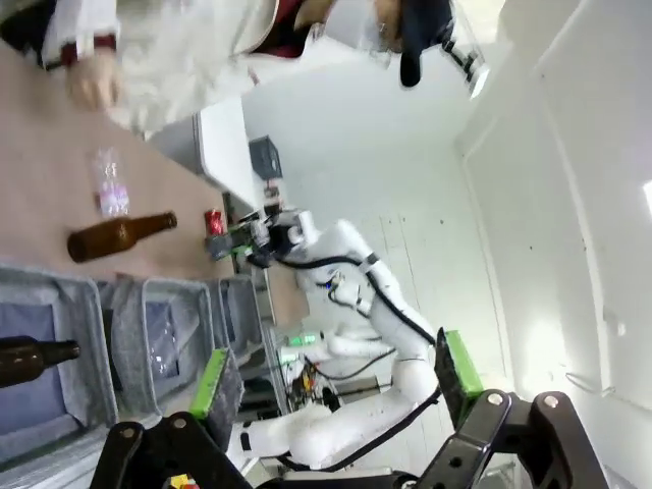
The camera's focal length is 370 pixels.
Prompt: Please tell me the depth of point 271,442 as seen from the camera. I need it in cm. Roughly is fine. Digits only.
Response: 91

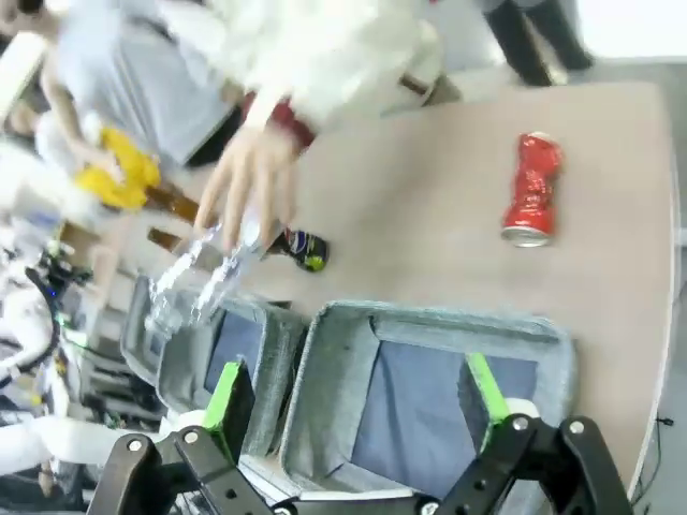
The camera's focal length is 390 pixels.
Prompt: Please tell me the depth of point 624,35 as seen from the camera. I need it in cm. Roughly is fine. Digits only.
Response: 37

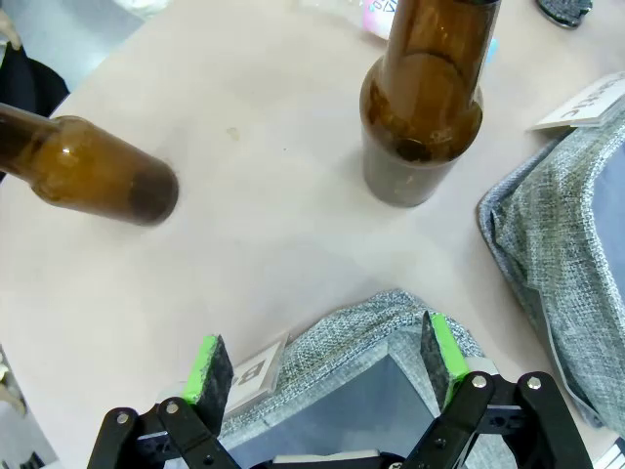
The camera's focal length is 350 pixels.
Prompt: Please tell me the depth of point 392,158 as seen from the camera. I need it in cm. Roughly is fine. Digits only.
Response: 14

